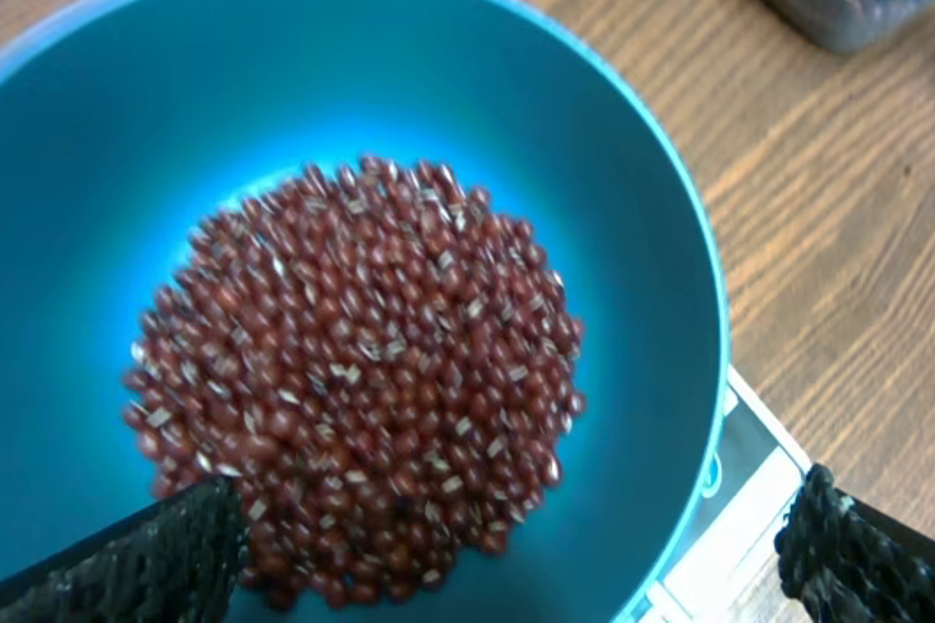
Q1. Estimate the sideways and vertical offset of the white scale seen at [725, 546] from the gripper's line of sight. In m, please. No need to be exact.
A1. 0.07 right, 0.09 down

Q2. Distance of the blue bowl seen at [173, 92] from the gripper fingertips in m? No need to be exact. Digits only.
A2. 0.14

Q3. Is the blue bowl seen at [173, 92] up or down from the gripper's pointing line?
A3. up

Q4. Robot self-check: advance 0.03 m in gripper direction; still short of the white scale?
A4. Yes

